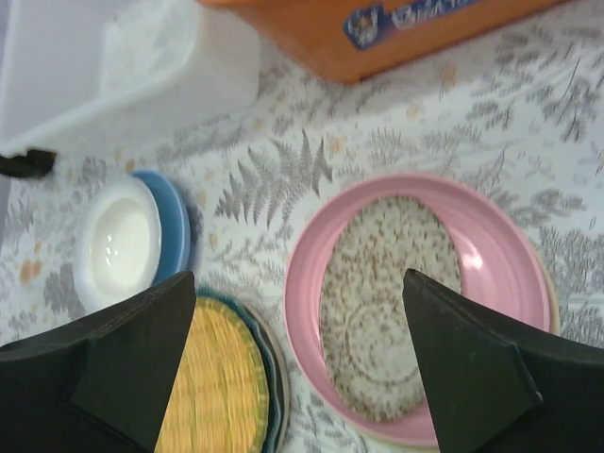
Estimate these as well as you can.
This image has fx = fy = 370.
**Determine whether the pink plate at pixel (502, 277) is positioned to the right of the gripper in the frame.**
yes

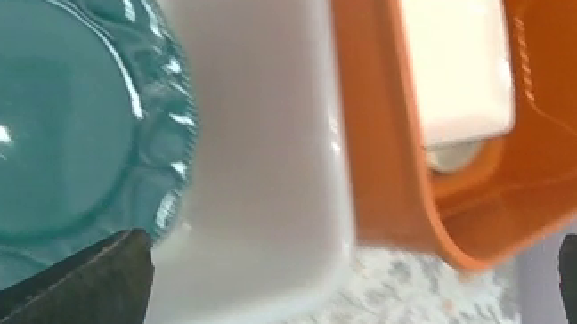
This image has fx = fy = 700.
**Determine whether the teal scalloped plate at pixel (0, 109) is positioned to the right of the gripper in the frame.**
no

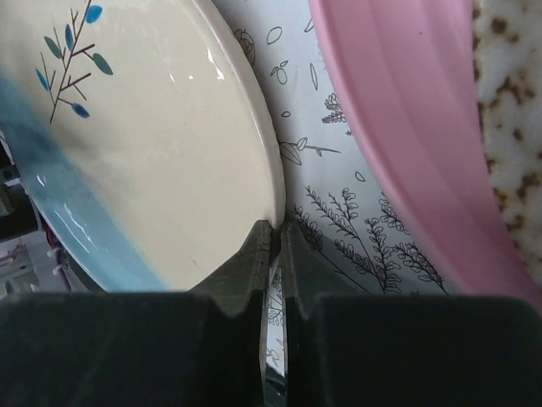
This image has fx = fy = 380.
**Determine whether the painted leafy twig at pixel (67, 51) is positioned to the right of the gripper in the frame.**
no

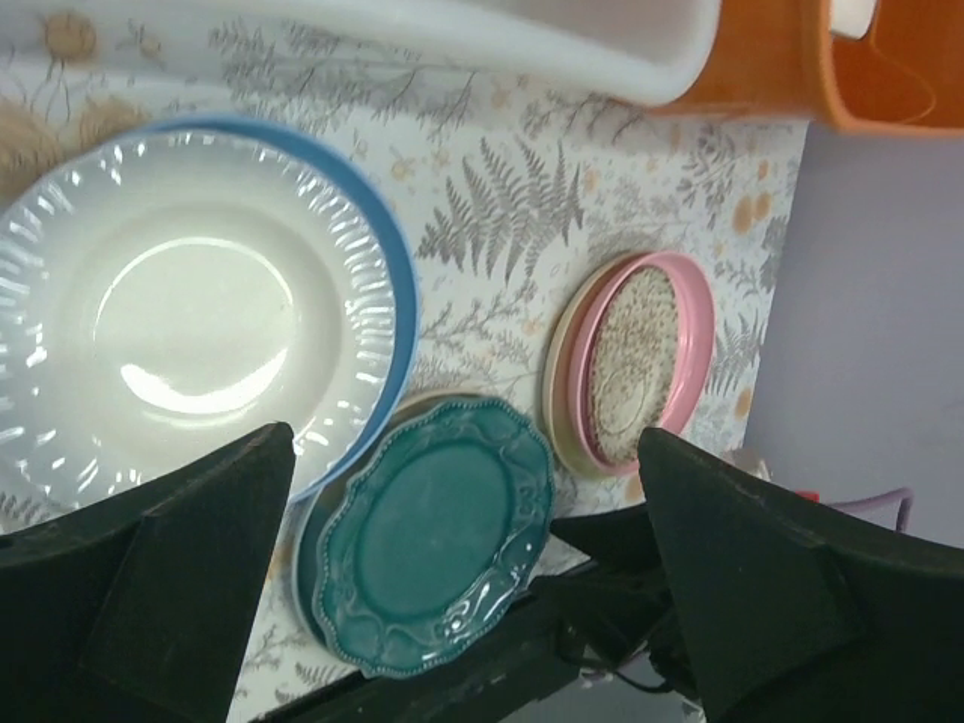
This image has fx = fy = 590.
**Determine whether the pink plate at pixel (690, 286) is positioned to the right of the gripper in the frame.**
yes

